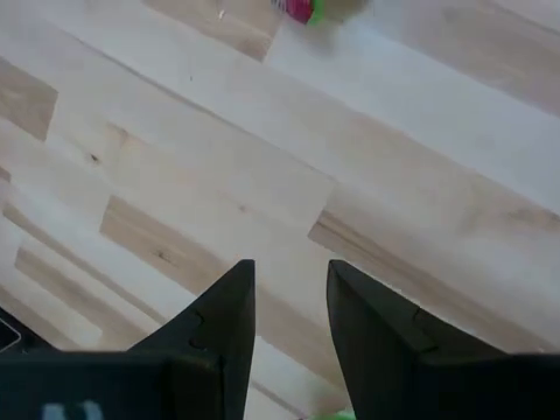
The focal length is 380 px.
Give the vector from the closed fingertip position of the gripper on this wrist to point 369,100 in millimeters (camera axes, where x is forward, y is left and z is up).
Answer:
(121, -50, 85)

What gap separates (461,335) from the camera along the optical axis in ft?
0.213

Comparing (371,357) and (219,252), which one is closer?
(371,357)

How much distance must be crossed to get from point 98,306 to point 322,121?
9.91 inches

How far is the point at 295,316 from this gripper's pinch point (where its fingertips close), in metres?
0.177

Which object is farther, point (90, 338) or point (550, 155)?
point (90, 338)

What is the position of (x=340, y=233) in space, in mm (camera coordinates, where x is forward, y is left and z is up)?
(253, -39, -16)

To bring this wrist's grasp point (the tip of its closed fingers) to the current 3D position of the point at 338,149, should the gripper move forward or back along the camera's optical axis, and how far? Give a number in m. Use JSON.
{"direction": "forward", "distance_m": 0.132}

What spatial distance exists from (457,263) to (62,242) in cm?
31.4

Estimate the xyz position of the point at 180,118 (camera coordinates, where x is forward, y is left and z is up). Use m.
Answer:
(0.265, 0.072, 0.066)

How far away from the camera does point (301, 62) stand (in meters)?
0.235

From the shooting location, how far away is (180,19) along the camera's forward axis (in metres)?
0.249

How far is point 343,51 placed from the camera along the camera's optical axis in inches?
8.97

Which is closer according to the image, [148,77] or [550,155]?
[550,155]

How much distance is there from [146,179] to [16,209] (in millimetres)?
146

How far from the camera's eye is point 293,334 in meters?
0.279

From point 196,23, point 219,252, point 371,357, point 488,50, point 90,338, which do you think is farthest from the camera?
point 90,338

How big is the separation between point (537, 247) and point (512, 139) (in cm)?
6.4

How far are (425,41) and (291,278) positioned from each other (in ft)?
0.558

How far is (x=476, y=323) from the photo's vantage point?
0.242 metres

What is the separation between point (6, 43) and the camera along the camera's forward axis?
29.0cm

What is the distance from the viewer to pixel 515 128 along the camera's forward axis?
0.701 ft

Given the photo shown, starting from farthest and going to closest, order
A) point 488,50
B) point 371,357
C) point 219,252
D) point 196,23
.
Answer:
1. point 219,252
2. point 196,23
3. point 488,50
4. point 371,357

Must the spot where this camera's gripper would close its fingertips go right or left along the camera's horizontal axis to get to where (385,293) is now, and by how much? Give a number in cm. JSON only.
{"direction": "right", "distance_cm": 1.9}

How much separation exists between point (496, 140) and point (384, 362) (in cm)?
19.2

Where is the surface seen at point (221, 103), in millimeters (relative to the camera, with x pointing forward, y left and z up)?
(255, 41, 73)

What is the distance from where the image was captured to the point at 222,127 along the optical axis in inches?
10.18
